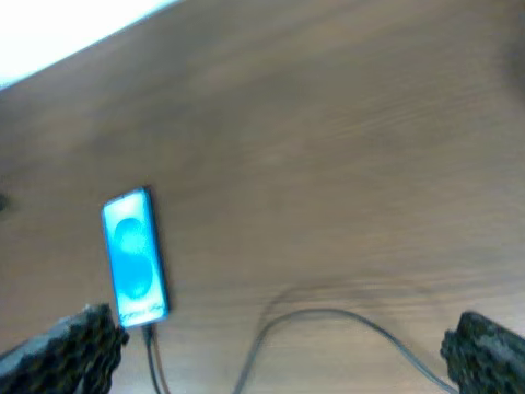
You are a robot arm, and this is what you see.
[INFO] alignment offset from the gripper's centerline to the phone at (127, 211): left 205 millimeters and down 133 millimeters
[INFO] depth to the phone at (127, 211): 447 millimeters
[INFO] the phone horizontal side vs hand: left
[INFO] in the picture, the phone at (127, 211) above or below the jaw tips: above
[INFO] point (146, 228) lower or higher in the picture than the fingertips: higher
